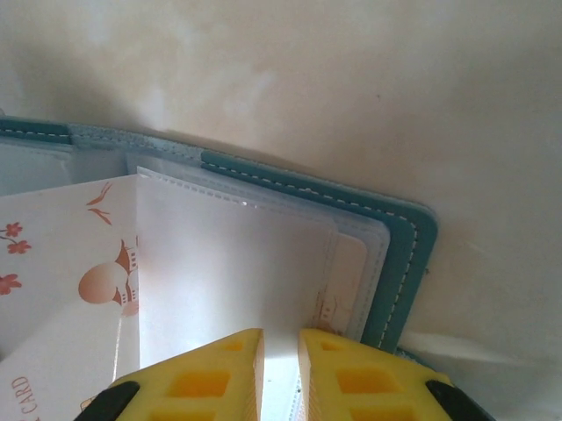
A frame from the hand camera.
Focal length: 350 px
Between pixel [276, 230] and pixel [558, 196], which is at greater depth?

Pixel [276, 230].

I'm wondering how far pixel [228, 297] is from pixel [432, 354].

2 inches.

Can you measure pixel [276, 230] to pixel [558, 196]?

2 inches.

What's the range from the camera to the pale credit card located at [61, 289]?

3 inches.

